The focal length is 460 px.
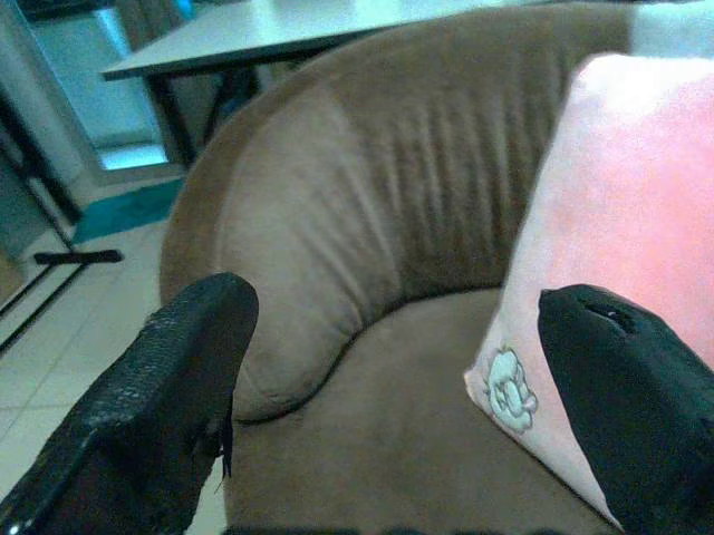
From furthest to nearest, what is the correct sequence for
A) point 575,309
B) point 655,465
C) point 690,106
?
1. point 690,106
2. point 575,309
3. point 655,465

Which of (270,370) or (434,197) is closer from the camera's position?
(270,370)

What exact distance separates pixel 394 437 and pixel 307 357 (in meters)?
0.143

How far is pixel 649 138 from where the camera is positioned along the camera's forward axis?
0.354 meters

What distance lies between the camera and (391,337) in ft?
2.163

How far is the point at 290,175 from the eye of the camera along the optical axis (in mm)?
560

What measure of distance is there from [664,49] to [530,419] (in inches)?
15.76

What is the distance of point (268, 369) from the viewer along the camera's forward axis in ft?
1.736

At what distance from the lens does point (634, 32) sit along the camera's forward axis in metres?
0.521

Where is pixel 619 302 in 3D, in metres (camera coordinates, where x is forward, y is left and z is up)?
(0.085, -0.048, -0.007)

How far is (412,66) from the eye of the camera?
613 mm

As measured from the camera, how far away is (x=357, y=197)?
61.0 cm

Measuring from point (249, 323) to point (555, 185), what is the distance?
386 millimetres

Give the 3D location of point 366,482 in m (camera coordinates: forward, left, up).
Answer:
(0.484, -0.002, -0.230)

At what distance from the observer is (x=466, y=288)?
71.3cm

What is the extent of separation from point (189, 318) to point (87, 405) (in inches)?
0.76

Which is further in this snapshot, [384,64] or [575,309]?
[384,64]

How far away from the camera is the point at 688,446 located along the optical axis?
0.200 feet

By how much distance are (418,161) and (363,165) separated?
0.253ft

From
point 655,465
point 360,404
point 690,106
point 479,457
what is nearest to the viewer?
point 655,465

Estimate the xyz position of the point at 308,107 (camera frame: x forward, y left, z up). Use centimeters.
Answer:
(59.4, 7.3, 20.7)

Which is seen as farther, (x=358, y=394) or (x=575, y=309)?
(x=358, y=394)

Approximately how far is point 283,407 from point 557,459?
12.48 inches
